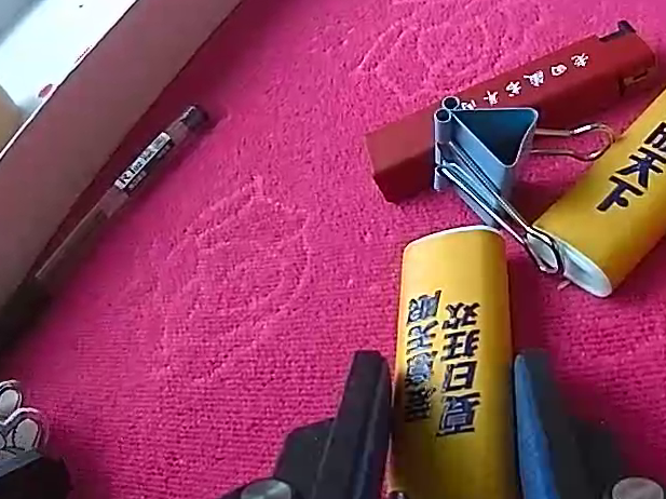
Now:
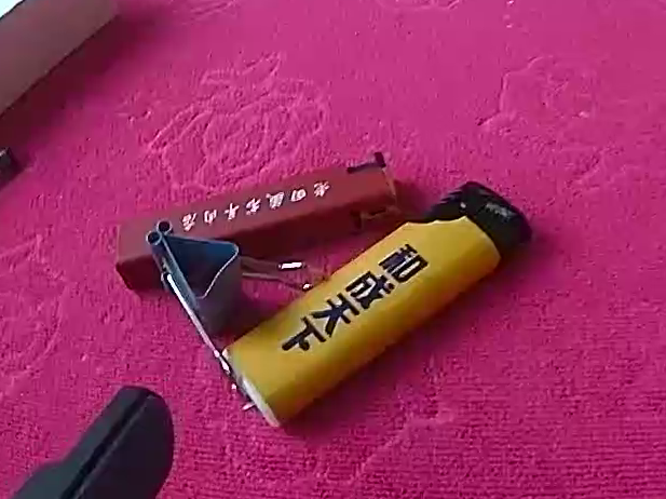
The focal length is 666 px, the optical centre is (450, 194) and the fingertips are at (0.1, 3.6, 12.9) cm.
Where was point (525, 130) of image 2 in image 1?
out of view
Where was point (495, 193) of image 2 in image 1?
out of view
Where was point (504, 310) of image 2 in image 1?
out of view
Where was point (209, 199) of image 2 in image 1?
[454, 96]
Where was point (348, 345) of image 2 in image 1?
[665, 194]
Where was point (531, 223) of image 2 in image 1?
out of view
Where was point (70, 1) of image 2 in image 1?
out of view
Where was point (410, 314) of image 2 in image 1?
out of view
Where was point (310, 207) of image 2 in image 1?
[575, 79]
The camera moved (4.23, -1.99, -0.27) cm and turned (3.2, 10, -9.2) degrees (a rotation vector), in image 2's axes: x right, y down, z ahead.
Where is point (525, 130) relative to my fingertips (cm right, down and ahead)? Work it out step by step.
Same point in image 1: out of view, so can't triangulate
Depth by eye ≈ 20.4 cm
Right of the camera = (x − centre x) × depth ÷ focal length = (525 − 450) × 20.4 ÷ 666 = 2.3 cm
Down from the camera = (y − centre y) × depth ÷ focal length = (130 − 194) × 20.4 ÷ 666 = -2.0 cm
From the fingertips = (right, down, depth) − fingertips = (2.3, -2.0, 20.4) − (0.1, 3.6, 12.9) = (2.2, -5.6, 7.5) cm
Between the fingers? no
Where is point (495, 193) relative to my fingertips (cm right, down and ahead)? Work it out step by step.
Same point in image 1: out of view, so can't triangulate
Depth by eye ≈ 17.1 cm
Right of the camera = (x − centre x) × depth ÷ focal length = (495 − 450) × 17.1 ÷ 666 = 1.2 cm
Down from the camera = (y − centre y) × depth ÷ focal length = (193 − 194) × 17.1 ÷ 666 = 0.0 cm
From the fingertips = (right, down, depth) − fingertips = (1.2, 0.0, 17.1) − (0.1, 3.6, 12.9) = (1.1, -3.6, 4.2) cm
Between the fingers? no
